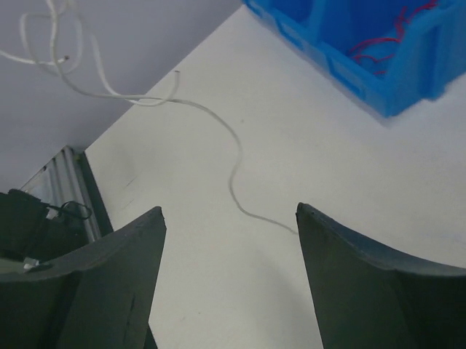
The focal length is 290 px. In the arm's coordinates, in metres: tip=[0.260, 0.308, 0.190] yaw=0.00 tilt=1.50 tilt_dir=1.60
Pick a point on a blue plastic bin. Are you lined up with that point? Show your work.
Blue plastic bin: at (324, 28)
Where the gripper would land if lowered straight down: (313, 288)
Gap right in the picture ≈ 0.083 m
Gap up in the picture ≈ 0.296 m
Picture right, in the arm's axes = (cos(yaw), sin(yaw)) = (cos(0.00), sin(0.00)) = (1.000, 0.000)
Picture up, in the arm's axes = (-sin(yaw), cos(yaw)) = (0.000, 1.000)
Move = gap right × picture right + gap up × picture up = 0.083 × (1.000, 0.000) + 0.296 × (0.000, 1.000) = (0.083, 0.296) m
Goal = tip + move = (0.260, 0.308) + (0.083, 0.296) = (0.343, 0.604) m
Distance to move = √(0.083² + 0.296²) = 0.307 m
Lined up (within 0.02 m)? 0.307 ≥ 0.02, so no
